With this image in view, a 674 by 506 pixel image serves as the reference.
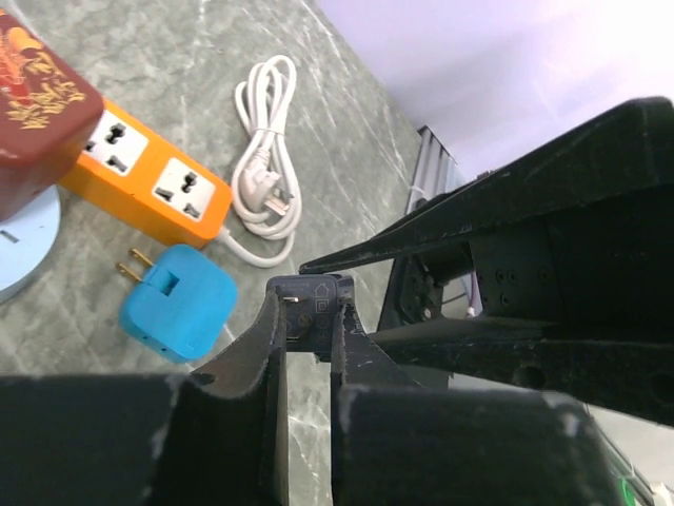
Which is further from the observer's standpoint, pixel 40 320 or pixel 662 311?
pixel 40 320

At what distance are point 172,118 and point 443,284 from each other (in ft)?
1.118

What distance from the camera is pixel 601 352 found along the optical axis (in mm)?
106

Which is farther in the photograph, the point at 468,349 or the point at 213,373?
the point at 468,349

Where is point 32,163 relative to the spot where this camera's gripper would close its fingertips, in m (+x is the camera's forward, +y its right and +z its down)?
(0.004, -0.108, -0.052)

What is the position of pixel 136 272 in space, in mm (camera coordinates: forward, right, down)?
(253, -123, 10)

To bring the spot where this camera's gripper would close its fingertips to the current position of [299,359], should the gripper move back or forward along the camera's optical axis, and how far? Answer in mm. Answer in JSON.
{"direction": "back", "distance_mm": 61}

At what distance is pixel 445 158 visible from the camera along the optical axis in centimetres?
70.6

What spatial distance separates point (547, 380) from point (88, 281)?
23.1cm

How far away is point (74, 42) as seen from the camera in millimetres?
279

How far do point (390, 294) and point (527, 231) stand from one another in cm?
29.5

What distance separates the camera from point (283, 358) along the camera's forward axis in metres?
0.088

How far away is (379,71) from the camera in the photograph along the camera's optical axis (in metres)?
0.645

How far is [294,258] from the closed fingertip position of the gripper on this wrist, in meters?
0.210

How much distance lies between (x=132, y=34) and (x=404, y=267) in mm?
335

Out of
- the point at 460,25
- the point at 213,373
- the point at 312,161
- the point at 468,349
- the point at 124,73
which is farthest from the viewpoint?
the point at 460,25

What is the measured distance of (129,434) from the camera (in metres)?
0.031

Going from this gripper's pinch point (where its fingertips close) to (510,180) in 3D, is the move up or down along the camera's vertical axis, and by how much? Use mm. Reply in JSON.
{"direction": "up", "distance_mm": 39}

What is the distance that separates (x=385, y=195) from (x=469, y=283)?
0.181m

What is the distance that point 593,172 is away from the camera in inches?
3.98

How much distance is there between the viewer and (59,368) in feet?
0.678

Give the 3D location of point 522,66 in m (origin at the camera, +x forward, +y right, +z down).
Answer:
(0.594, 0.272, -0.274)

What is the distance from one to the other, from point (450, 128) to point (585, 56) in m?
0.206

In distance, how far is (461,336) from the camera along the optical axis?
136mm

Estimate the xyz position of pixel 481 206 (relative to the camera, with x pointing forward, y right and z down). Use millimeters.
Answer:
(125, 44, -15)

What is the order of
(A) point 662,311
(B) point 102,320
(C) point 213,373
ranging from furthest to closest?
(B) point 102,320, (A) point 662,311, (C) point 213,373

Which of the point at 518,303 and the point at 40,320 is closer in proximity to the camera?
the point at 518,303
